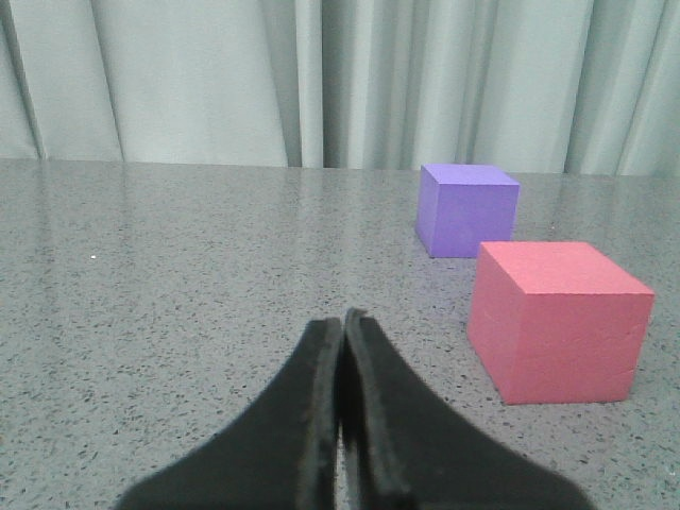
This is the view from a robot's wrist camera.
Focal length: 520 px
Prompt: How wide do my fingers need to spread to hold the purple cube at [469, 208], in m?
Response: My estimate is 0.080 m.

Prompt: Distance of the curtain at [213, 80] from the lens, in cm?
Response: Looks like 61.0 cm.

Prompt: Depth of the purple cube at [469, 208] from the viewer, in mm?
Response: Depth: 389 mm.

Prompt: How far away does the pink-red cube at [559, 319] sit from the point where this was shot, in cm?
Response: Looks like 23.2 cm.

